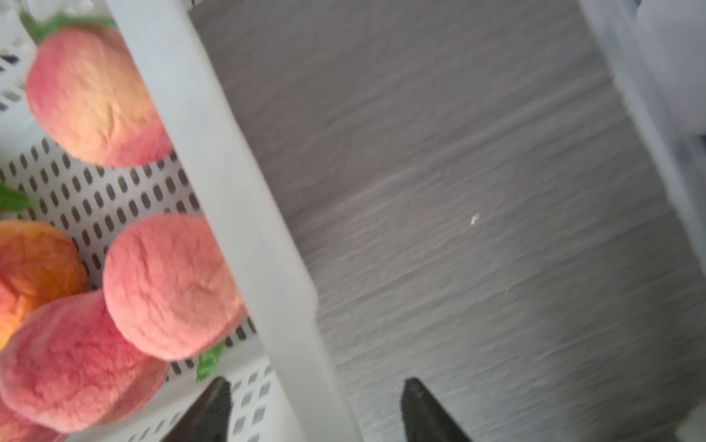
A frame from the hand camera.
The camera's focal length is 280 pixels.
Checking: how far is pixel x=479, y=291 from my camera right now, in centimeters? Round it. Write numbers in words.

Sixteen centimetres.

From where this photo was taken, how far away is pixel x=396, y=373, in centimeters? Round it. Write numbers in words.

Sixteen centimetres.

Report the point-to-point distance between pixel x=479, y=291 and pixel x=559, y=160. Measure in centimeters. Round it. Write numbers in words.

Eight centimetres.

